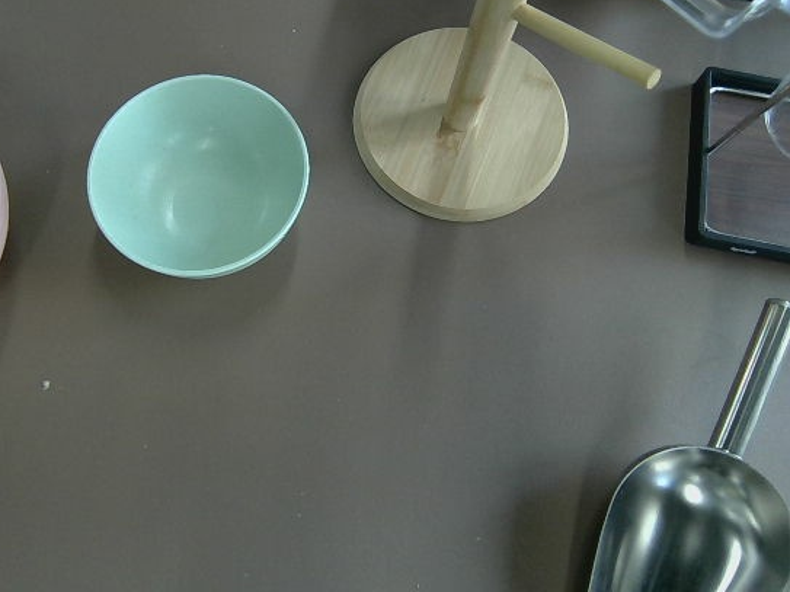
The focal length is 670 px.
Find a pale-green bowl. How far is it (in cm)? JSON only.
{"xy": [198, 173], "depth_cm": 45.7}
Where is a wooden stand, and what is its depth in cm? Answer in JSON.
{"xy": [460, 115], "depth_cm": 44.7}
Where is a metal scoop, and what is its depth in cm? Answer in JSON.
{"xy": [696, 522], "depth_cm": 37.4}
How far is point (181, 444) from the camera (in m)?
0.41
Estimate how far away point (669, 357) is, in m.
0.43
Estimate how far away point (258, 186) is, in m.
0.45
